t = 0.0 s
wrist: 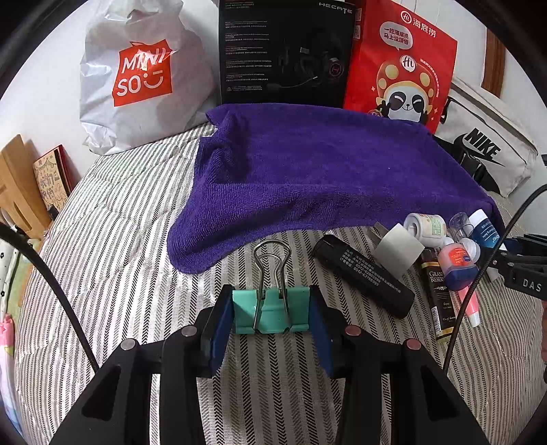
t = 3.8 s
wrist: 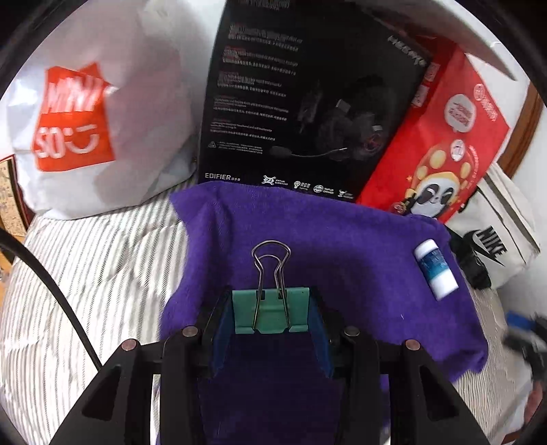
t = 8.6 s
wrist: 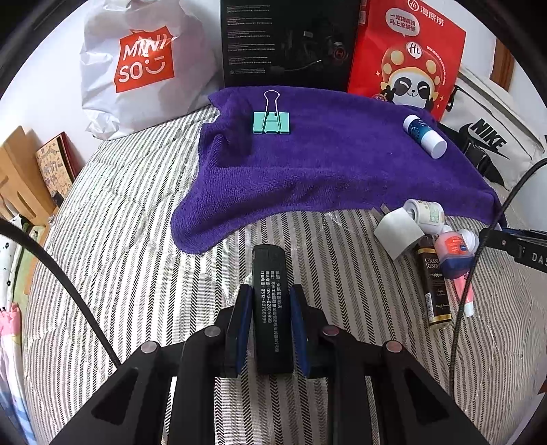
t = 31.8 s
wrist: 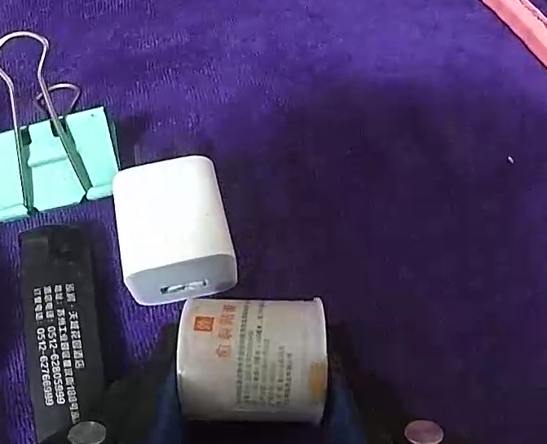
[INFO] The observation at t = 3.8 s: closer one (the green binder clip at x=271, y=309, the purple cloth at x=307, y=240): green binder clip
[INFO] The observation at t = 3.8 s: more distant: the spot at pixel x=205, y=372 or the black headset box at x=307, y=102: black headset box at x=307, y=102
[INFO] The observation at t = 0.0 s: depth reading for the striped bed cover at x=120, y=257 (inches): 5.4
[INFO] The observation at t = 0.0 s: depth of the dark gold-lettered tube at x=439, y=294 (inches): 4.4
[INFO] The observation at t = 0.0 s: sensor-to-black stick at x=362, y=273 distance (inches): 4.9
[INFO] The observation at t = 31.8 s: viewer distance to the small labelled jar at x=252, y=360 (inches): 3.9
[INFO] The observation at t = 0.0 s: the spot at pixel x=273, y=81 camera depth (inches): 10.3
